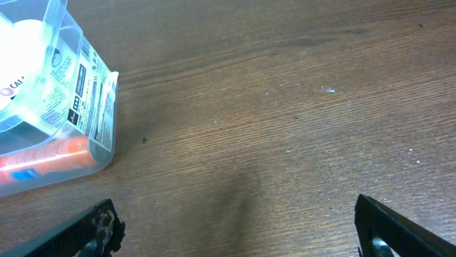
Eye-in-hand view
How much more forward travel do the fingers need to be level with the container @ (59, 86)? Roughly 2.9 inches.
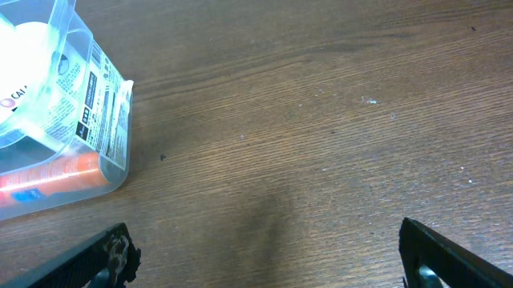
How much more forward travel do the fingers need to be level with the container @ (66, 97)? Roughly 2.9 inches.
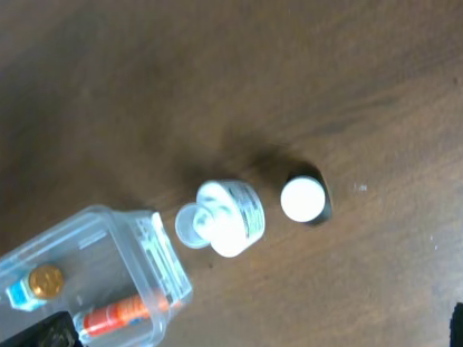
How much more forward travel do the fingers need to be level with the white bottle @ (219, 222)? Roughly 6.6 inches.
